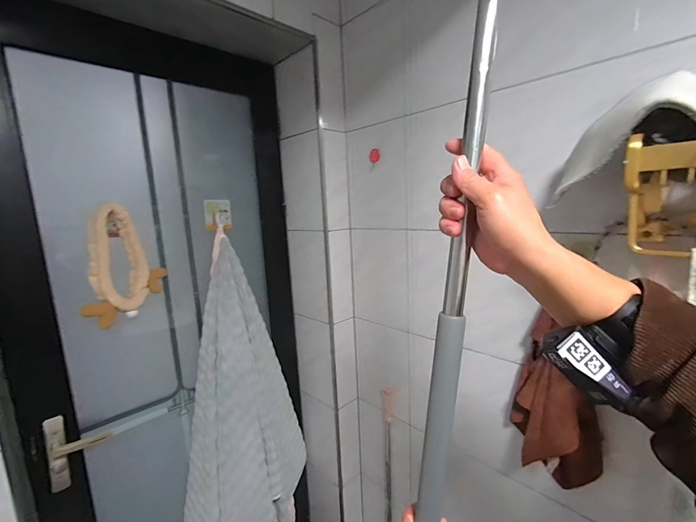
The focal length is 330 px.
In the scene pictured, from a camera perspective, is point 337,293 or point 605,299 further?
point 337,293

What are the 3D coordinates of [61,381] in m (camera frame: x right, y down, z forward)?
(-0.683, 0.288, 0.782)

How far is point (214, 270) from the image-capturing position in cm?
100.1

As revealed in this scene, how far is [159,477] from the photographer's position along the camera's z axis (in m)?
1.050

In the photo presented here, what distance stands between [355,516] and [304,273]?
3.065 ft

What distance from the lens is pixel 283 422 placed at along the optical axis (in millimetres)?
1136

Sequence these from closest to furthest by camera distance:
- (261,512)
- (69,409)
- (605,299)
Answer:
1. (605,299)
2. (69,409)
3. (261,512)

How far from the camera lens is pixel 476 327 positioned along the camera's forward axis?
104.7 centimetres

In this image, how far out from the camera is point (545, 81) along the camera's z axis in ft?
2.087

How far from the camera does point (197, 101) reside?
0.968m

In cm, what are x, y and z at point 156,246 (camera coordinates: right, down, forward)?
(-52.5, -4.1, 90.0)

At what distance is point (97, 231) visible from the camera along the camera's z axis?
2.513ft

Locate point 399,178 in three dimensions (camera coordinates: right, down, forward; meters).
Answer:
(0.149, -0.238, 0.947)

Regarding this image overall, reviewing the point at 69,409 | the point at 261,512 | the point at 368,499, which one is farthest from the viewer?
the point at 368,499

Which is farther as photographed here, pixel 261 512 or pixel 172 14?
pixel 261 512

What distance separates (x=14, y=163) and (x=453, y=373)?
0.967 m

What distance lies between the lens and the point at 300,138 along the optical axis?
41.14 inches

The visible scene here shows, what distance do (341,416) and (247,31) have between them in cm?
122.7

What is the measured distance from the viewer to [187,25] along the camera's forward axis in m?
0.843

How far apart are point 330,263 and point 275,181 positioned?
13.64 inches

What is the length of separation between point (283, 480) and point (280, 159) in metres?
1.072

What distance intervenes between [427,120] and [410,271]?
1.315 ft

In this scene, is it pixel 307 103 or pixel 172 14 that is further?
pixel 307 103
